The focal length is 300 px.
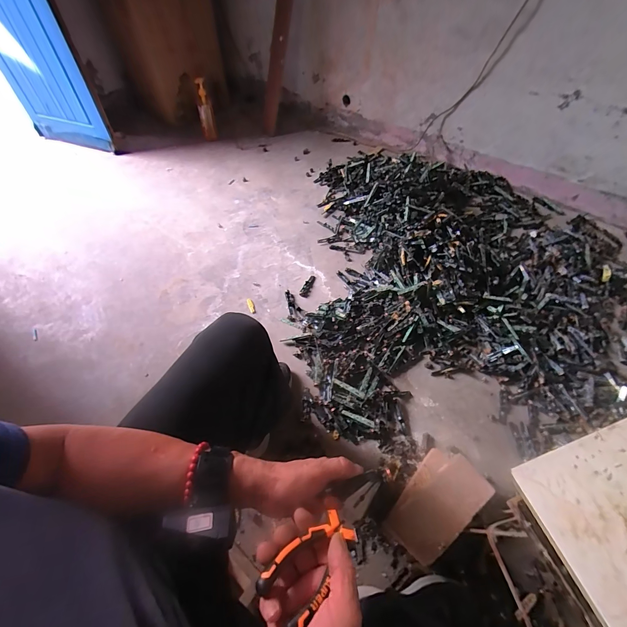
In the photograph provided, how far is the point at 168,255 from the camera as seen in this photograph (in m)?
1.136

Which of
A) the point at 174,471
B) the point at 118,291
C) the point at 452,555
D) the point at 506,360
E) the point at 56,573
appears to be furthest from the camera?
the point at 118,291

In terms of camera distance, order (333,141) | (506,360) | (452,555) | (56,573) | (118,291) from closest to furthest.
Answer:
(56,573) → (452,555) → (506,360) → (118,291) → (333,141)

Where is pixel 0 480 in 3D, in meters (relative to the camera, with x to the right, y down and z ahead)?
(-0.249, 0.132, 0.240)

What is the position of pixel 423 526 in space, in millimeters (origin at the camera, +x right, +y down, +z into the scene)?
(226, 436, 619)

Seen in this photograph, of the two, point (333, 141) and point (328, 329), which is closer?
point (328, 329)

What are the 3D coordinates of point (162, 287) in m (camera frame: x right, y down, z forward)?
(-0.526, -0.091, 1.054)

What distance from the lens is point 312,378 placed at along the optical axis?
0.868 meters

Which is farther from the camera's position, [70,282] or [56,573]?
[70,282]

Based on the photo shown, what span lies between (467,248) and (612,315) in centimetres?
52.7

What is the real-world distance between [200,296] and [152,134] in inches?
42.49

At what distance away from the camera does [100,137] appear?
1.388 metres

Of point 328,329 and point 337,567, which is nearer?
point 337,567

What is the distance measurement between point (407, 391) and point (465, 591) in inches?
16.61

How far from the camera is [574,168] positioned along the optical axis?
1135 millimetres

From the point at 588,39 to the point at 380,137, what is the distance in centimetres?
72.0

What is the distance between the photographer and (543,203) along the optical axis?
125.8 centimetres

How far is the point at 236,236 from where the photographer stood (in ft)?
3.909

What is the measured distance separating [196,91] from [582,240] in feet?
5.644

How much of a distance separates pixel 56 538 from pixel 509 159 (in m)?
1.618

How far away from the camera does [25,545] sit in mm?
229

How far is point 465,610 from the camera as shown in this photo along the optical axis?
0.581 meters

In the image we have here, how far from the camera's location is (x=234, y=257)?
44.91 inches
